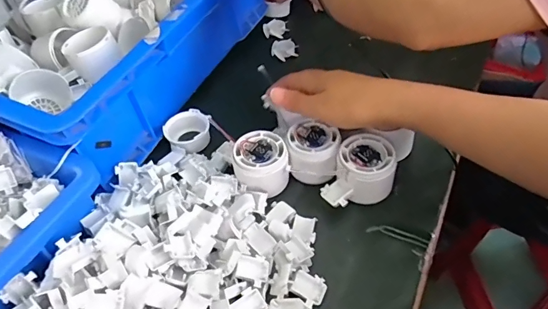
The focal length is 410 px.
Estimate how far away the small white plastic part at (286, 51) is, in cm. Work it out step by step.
Opposite edges: (271, 46), (298, 46)
Real span ≈ 4.0 cm
Apparent span = 298 - 271 = 27 px
Depth = focal length * real span / apparent span = 410 * 4.0 / 27 = 60.7 cm
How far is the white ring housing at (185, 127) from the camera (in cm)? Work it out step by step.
Opposite edges: (162, 131), (209, 131)
Real span ≈ 5.7 cm
Apparent span = 209 - 162 = 47 px
Depth = focal length * real span / apparent span = 410 * 5.7 / 47 = 49.7 cm
